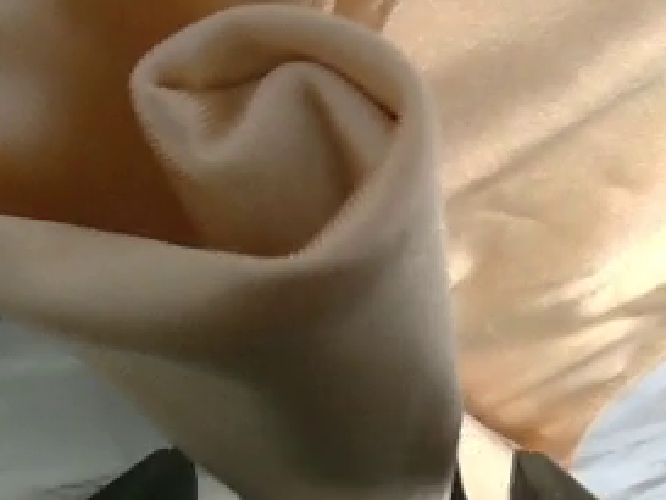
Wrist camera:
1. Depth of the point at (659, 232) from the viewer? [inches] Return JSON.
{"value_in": 8.0}
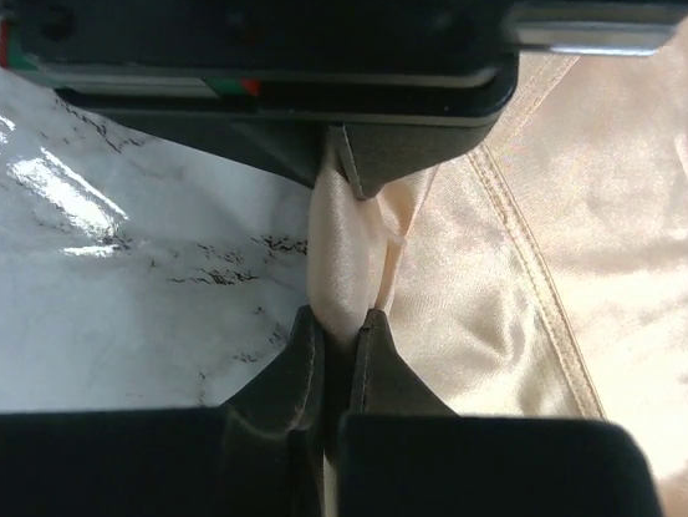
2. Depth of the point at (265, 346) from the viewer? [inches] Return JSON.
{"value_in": 6.1}
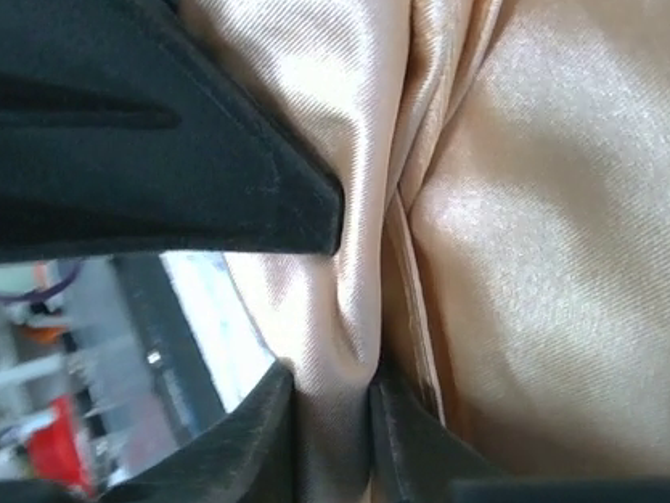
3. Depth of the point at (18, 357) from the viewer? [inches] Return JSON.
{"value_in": 78.1}
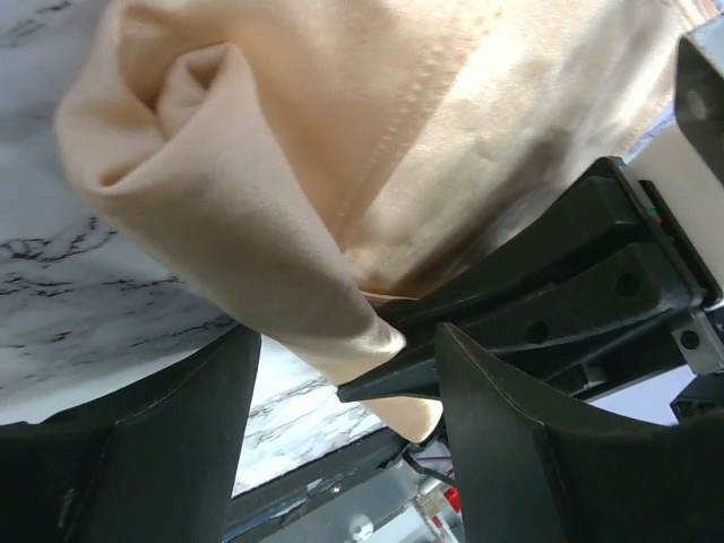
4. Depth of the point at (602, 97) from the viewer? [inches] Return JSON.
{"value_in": 7.4}
